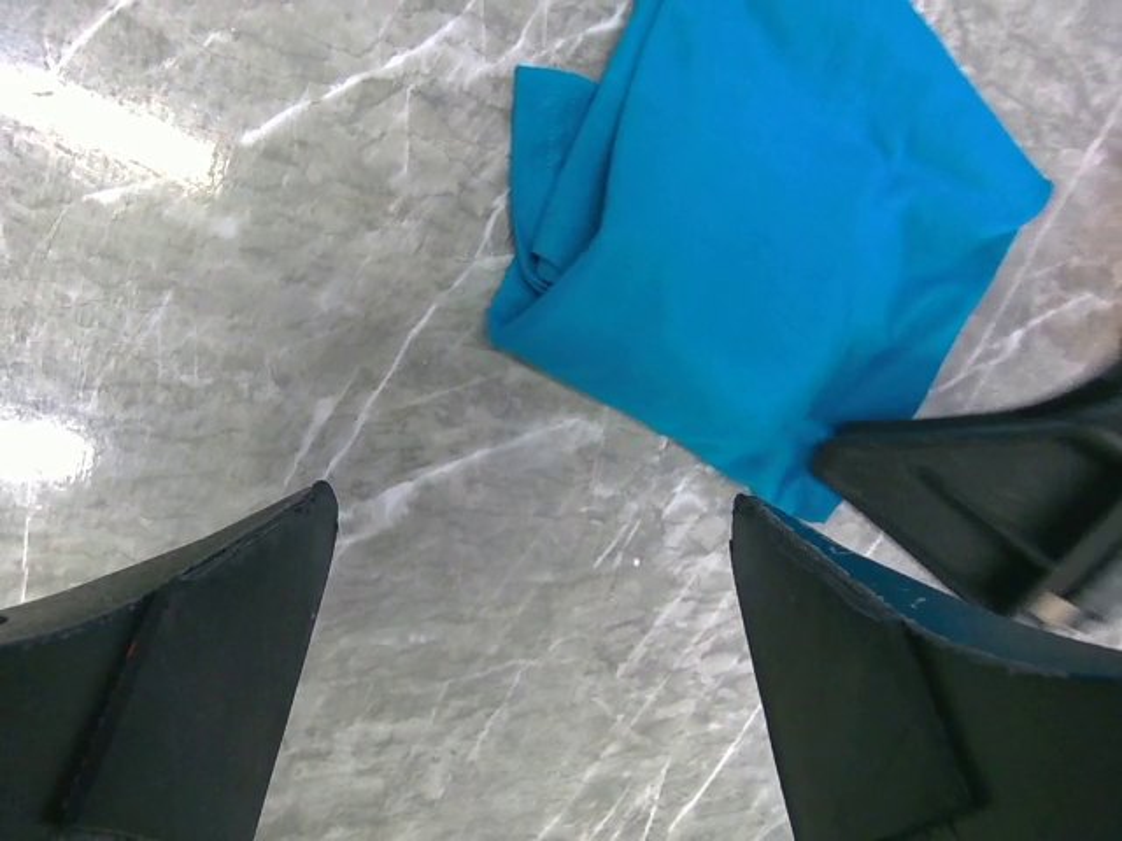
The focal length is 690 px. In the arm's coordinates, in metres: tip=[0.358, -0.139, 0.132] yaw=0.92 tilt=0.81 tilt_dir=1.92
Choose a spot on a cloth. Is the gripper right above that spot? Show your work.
Cloth: pixel (765, 219)
Where the gripper would land: (386, 409)
Error right in the image ~ 0.149 m
Error up in the image ~ 0.071 m
Image right, in the arm's axes = (cos(yaw), sin(yaw)) = (cos(0.92), sin(0.92)) = (0.606, 0.796)
Image up, in the arm's axes = (-sin(yaw), cos(yaw)) = (-0.796, 0.606)
Move = error right * image right + error up * image up = 0.149 * (0.606, 0.796) + 0.071 * (-0.796, 0.606) = (0.034, 0.162) m
New position = tip + move = (0.358, -0.139) + (0.034, 0.162) = (0.392, 0.023) m
Distance to move = sqrt(0.034**2 + 0.162**2) = 0.166 m
Lined up (within 0.02 m)? 0.166 >= 0.02, so no
